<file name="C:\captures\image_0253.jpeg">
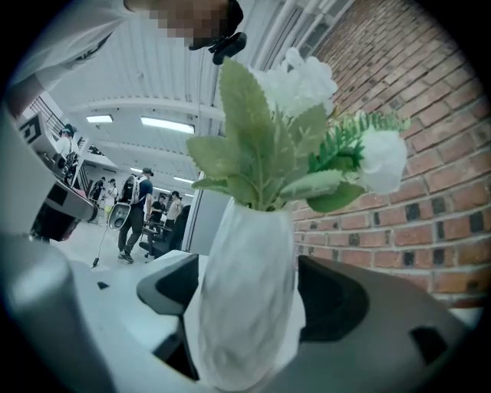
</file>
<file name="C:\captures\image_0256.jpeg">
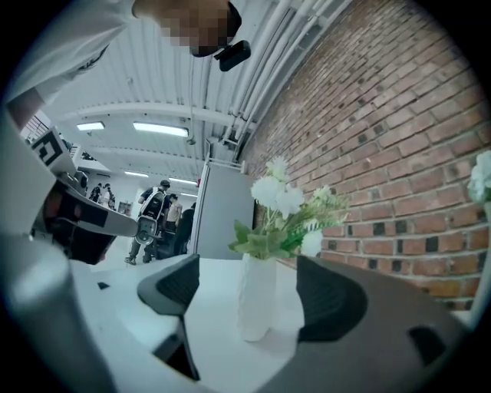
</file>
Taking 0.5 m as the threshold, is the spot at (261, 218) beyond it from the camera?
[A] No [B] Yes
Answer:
[B] Yes
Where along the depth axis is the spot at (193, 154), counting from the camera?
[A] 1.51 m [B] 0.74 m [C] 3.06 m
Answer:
[C] 3.06 m
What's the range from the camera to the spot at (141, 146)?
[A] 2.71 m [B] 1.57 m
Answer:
[A] 2.71 m
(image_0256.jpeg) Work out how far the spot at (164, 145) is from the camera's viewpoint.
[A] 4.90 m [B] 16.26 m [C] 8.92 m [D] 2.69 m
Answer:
[D] 2.69 m
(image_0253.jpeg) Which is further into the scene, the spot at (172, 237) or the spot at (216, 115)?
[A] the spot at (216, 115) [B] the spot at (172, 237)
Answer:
[A] the spot at (216, 115)
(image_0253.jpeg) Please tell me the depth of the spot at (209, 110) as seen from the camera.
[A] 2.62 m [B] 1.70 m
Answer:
[B] 1.70 m
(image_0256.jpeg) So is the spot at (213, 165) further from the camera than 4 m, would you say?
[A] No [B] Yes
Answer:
[A] No
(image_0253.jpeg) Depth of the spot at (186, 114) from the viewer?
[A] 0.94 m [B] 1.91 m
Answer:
[B] 1.91 m
